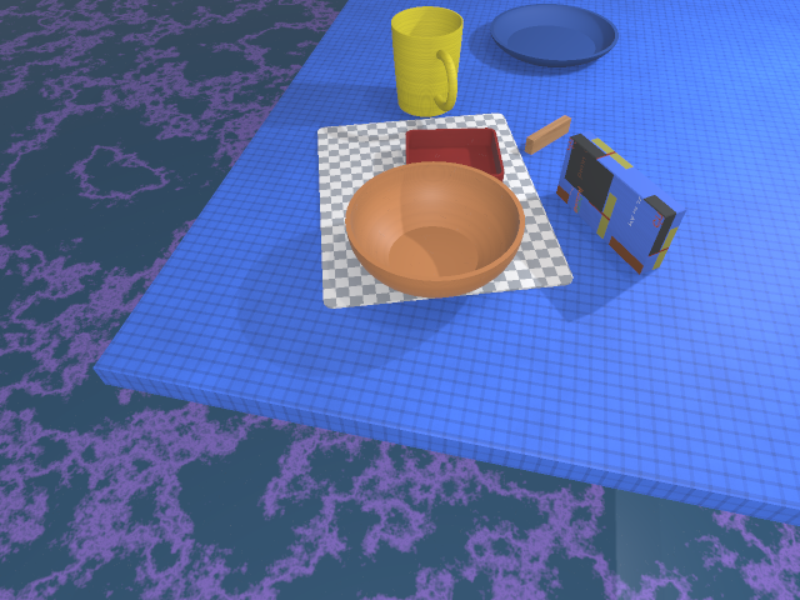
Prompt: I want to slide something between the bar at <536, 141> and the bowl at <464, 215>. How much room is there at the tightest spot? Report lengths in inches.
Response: 4.9

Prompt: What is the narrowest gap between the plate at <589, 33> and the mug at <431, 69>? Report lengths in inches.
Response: 4.1

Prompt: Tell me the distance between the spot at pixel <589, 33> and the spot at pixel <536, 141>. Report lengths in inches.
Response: 11.7

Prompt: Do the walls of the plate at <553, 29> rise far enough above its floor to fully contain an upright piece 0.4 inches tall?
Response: yes

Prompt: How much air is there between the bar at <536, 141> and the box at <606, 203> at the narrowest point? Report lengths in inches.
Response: 2.6

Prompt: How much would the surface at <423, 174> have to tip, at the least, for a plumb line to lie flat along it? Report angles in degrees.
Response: 9

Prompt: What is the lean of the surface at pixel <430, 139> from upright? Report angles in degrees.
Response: 0

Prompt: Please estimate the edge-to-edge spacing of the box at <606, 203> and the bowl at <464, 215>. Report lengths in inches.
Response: 3.2

